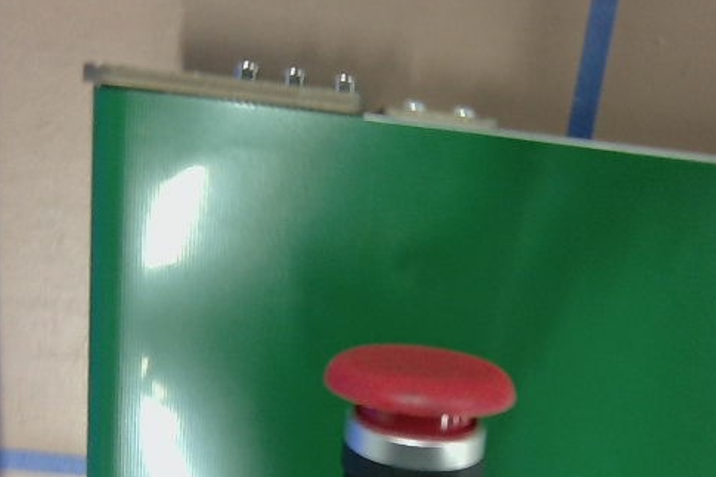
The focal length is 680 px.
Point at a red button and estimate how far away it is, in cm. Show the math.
Location: (418, 380)
Edges: (325, 371), (514, 390)
Size in the image = sqrt((514 - 325)^2 + (390 - 371)^2) = 190 px
Actual size ≈ 3.8 cm
Distance = focal length * actual size / size in the image = 680 * 3.8 / 190 = 13.6 cm
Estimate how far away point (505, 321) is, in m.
0.213
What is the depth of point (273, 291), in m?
0.210
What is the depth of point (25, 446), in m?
0.299
